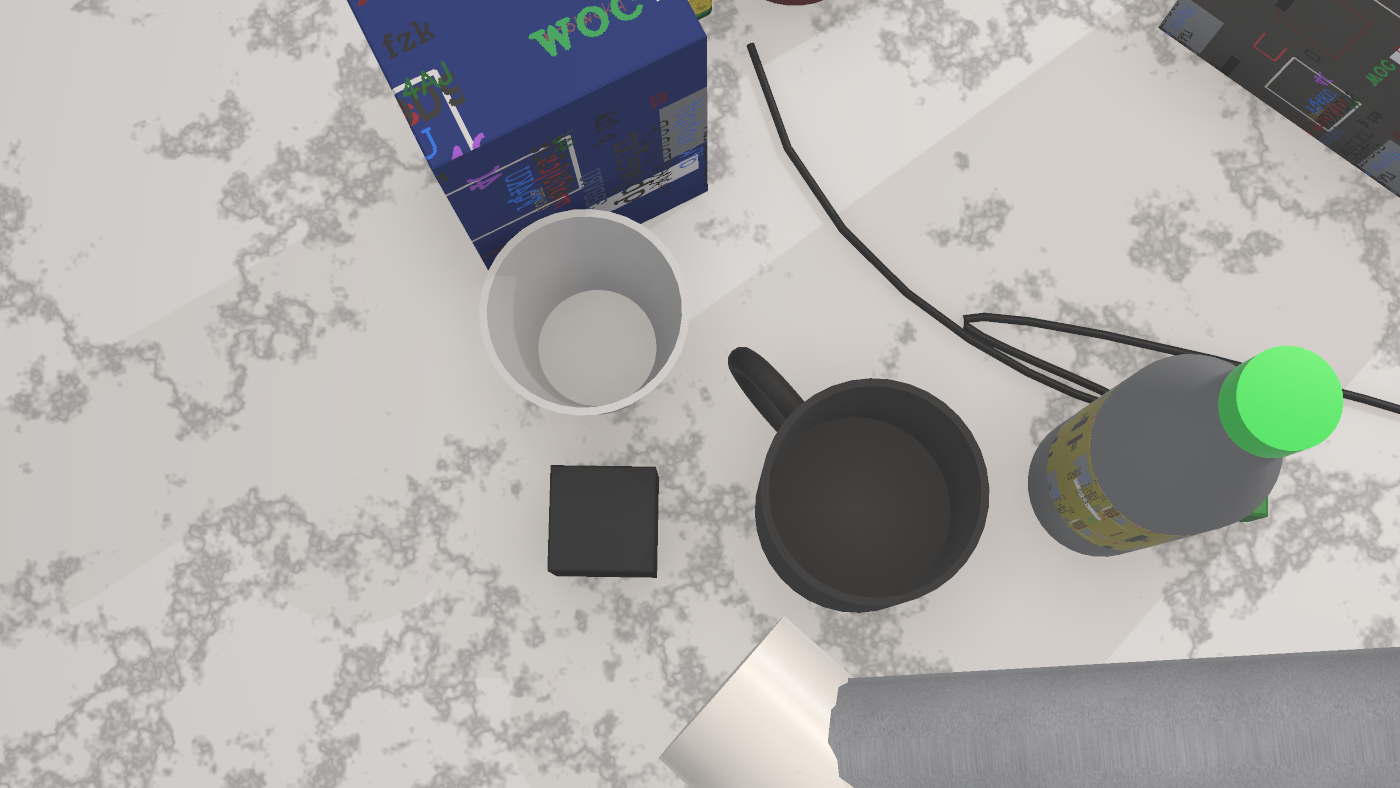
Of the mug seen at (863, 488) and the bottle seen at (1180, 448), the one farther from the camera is the mug.
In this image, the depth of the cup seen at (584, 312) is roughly 70.3 cm.
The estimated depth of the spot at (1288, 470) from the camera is 69.5 cm.
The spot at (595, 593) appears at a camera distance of 68.8 cm.
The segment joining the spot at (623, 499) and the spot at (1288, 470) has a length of 28.0 cm.
